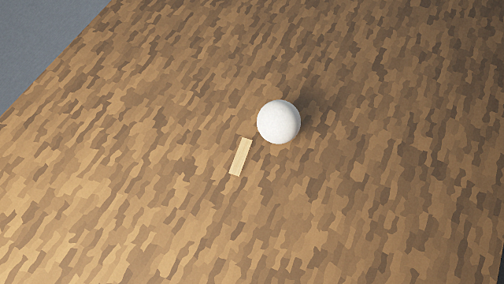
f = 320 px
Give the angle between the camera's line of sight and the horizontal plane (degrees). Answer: 66°.
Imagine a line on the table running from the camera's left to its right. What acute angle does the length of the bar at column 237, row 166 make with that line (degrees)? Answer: 71°.
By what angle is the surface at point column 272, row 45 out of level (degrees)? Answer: 0°.
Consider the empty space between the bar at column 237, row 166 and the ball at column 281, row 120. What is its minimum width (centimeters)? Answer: 1.9 cm.
